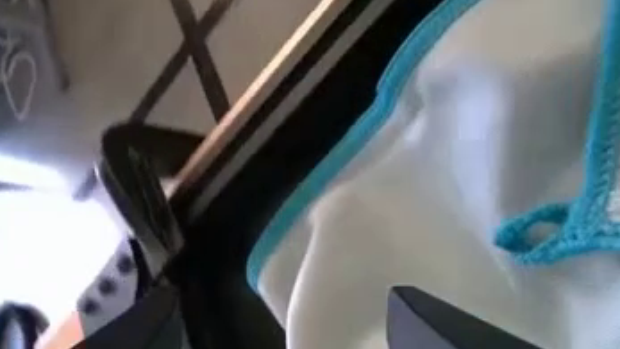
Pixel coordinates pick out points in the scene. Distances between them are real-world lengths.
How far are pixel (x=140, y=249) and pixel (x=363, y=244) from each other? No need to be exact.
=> about 11 cm
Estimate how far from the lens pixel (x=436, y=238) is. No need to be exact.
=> about 18 cm
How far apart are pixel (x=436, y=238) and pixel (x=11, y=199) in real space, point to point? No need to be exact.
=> about 275 cm
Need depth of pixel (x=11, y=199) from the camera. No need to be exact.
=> about 254 cm
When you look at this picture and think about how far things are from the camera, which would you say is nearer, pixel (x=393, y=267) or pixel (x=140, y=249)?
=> pixel (x=393, y=267)
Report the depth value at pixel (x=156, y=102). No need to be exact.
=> about 183 cm
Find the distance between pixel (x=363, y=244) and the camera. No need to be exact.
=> about 19 cm
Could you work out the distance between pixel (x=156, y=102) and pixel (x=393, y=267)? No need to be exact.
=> about 175 cm
